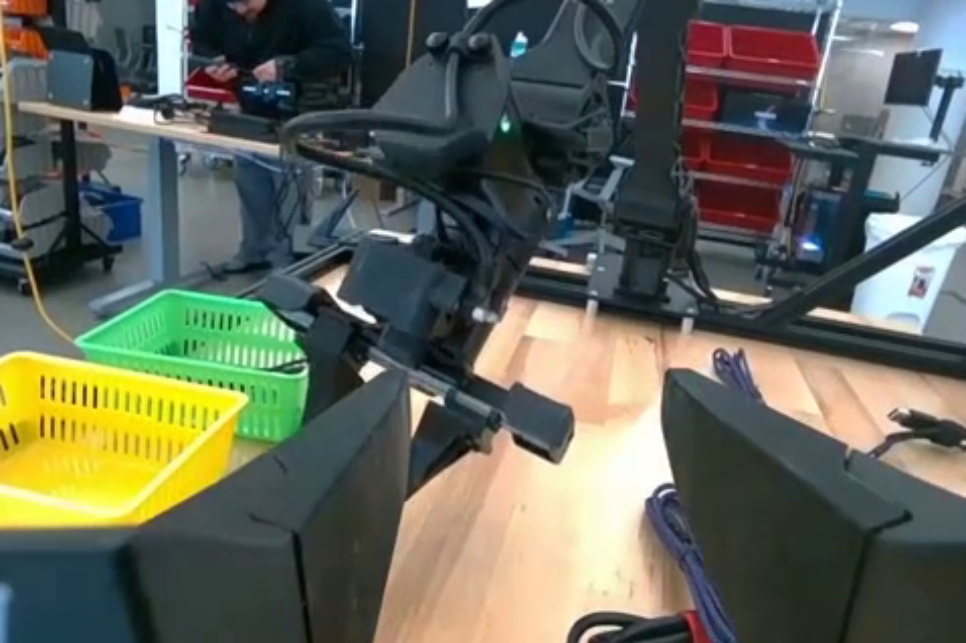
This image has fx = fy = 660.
left/right shift for the yellow basket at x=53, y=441:
left by 0.270 metres
forward gripper travel left to the yellow basket:
0.239 metres
Vertical end effector aim correction toward the yellow basket (wrist cam):
down
